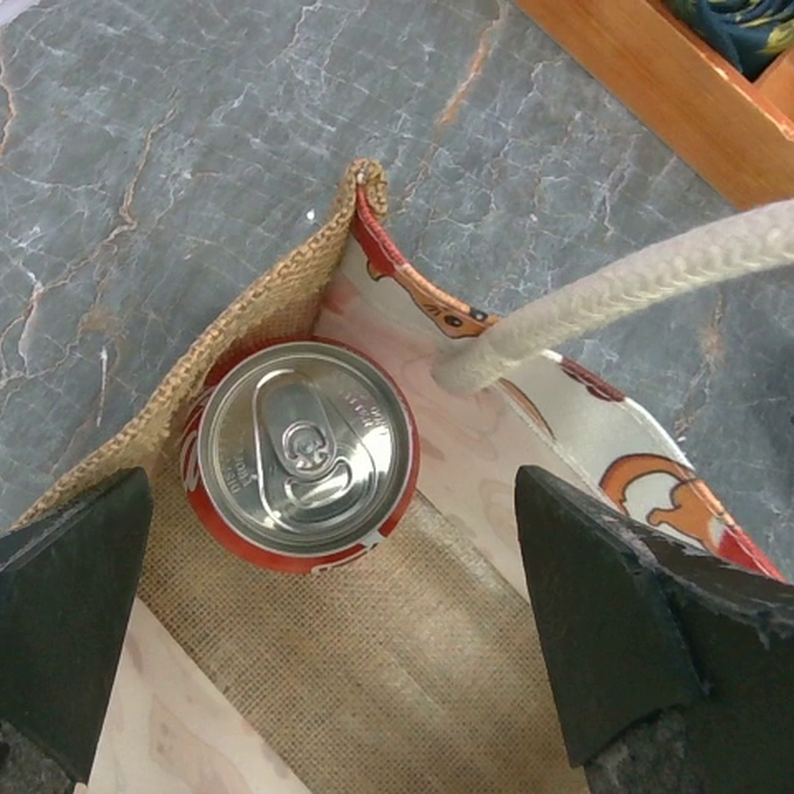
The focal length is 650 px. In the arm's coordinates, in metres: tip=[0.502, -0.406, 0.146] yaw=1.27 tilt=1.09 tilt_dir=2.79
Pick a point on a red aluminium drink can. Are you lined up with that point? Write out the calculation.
Red aluminium drink can: pixel (298, 439)
Spot straight below the gripper: (324, 482)
Gap right in the image ≈ -0.006 m
Gap up in the image ≈ 0.011 m
Image right, in the arm's axes = (cos(yaw), sin(yaw)) = (cos(1.27), sin(1.27)) = (0.296, 0.955)
Image up, in the arm's axes = (-sin(yaw), cos(yaw)) = (-0.955, 0.296)
Move = gap right * image right + gap up * image up = -0.006 * (0.296, 0.955) + 0.011 * (-0.955, 0.296) = (-0.012, -0.002) m
Target = tip + move = (0.502, -0.406) + (-0.012, -0.002) = (0.490, -0.408) m
Distance to move = sqrt((-0.012)^2 + (-0.002)^2) = 0.012 m
Lined up (within 0.02 m)? 0.012 < 0.02, so yes
